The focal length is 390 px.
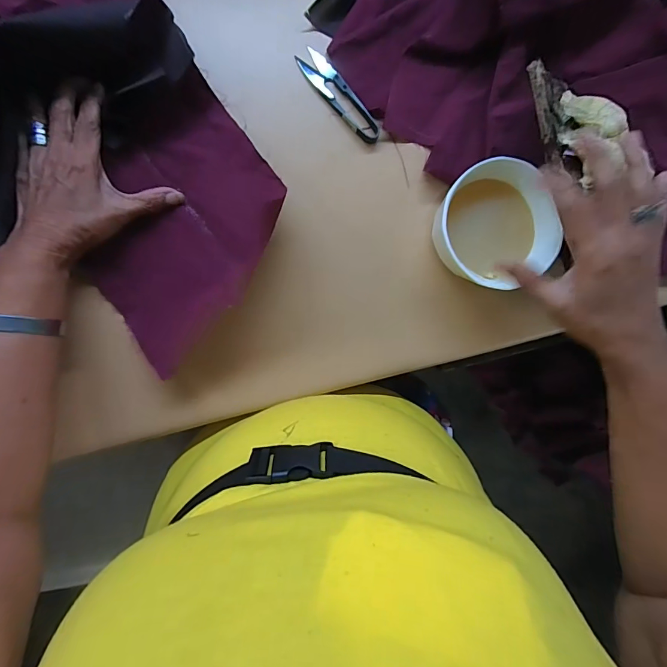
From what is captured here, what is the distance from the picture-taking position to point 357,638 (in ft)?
0.524

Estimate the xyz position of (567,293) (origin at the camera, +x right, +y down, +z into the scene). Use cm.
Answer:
(15.7, -2.9, 25.9)

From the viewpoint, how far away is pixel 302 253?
336 millimetres

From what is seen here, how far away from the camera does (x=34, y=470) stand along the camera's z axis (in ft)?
0.819

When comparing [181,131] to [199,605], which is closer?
[199,605]

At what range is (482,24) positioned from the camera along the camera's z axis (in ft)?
1.061

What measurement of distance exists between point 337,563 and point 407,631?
0.036 meters

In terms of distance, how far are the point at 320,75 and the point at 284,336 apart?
9.18 inches

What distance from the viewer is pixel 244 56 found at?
0.318 m

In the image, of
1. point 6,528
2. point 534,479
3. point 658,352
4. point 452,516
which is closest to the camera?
point 452,516

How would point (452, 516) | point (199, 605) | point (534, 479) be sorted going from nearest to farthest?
point (199, 605) → point (452, 516) → point (534, 479)

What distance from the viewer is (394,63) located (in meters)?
0.334

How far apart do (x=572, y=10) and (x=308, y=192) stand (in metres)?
0.260

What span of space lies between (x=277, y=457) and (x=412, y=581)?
4.86 inches

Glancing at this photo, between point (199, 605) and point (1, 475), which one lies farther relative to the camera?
point (1, 475)

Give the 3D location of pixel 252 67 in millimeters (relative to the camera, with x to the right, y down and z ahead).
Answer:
(-69, -231, 320)

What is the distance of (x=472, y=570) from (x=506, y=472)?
1261 mm

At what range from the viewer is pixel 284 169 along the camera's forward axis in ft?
1.086

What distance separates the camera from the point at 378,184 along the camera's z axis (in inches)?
13.77

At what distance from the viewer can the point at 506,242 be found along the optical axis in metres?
0.343

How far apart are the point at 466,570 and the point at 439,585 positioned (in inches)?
0.57

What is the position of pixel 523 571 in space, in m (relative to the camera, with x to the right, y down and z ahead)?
(0.087, 0.108, 0.188)

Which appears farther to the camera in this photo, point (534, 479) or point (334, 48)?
point (534, 479)
